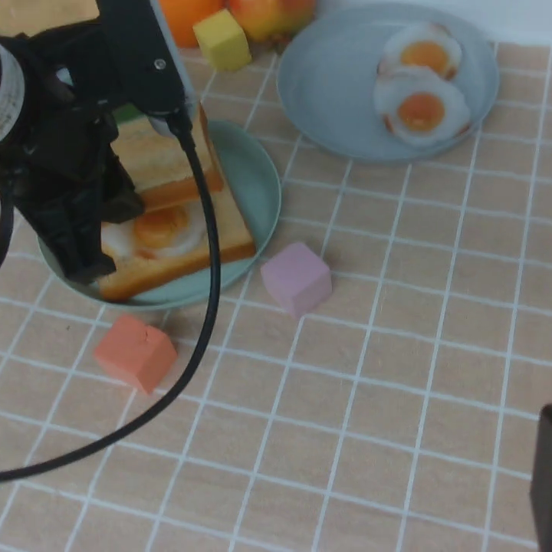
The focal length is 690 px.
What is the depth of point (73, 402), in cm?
47.3
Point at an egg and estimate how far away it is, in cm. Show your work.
Pixel: (422, 47)
Edges: (385, 46), (462, 53)
Size in the image = √((462 - 385)² + (53 - 46)²) = 77 px
Actual size ≈ 6.8 cm
Distance from the camera = focal length · actual size / size in the image = 690 · 6.8 / 77 = 60.9 cm
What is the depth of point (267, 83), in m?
0.623
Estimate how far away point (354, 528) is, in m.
0.419
